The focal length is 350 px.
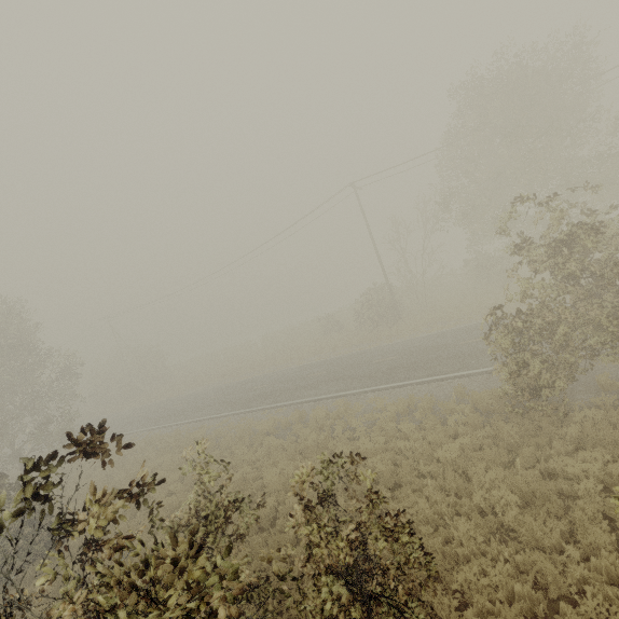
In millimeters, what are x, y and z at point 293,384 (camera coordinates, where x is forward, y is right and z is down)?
(22690, -1042, 5050)

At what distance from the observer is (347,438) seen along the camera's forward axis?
45.0ft

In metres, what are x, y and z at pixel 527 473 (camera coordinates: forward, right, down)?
(7.70, 4.93, 3.74)

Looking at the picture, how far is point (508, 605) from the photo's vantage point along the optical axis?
5.51 meters

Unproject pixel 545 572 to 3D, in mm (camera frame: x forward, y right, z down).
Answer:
(5751, 4013, 4493)

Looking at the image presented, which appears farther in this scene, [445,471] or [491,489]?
[445,471]

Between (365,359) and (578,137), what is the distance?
17346 mm

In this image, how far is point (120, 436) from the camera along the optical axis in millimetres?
3588

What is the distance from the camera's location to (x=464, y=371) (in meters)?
14.9

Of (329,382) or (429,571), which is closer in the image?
(429,571)

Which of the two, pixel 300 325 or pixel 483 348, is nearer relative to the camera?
pixel 483 348

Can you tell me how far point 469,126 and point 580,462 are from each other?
2081 centimetres

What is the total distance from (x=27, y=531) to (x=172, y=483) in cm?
504

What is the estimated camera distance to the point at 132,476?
17377 millimetres

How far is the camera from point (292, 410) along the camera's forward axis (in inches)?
742

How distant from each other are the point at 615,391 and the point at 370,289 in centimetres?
2213

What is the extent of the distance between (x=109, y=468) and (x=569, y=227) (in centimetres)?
2476

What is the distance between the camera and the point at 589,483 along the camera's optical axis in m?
7.03

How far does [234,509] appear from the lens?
5.37 meters

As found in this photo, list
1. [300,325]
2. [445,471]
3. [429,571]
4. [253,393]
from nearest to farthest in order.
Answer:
[429,571]
[445,471]
[253,393]
[300,325]

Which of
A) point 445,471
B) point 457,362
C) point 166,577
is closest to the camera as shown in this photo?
point 166,577

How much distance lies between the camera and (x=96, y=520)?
2706 mm

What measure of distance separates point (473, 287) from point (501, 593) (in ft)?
87.7
